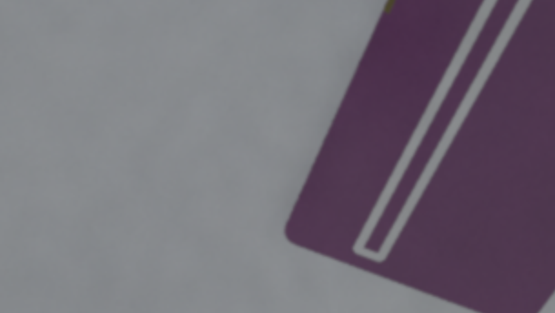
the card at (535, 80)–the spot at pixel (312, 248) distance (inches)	2.0
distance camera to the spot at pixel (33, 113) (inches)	5.0
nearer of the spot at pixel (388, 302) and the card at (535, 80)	card at (535, 80)
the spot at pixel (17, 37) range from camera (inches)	4.7
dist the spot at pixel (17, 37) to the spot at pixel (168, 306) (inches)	2.3
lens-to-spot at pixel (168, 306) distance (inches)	5.7
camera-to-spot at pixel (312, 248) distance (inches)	5.2
